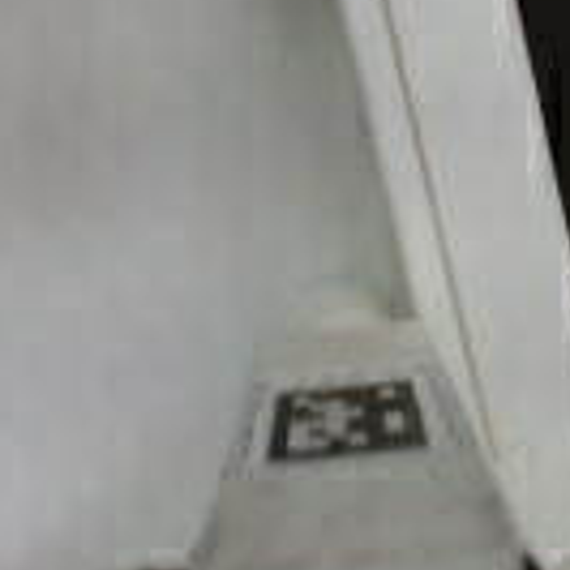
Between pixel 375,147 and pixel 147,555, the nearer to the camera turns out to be pixel 375,147.
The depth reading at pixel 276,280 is 14.9 cm.
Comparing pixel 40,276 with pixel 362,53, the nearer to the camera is pixel 362,53.
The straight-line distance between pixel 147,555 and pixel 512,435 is 8.3 cm.
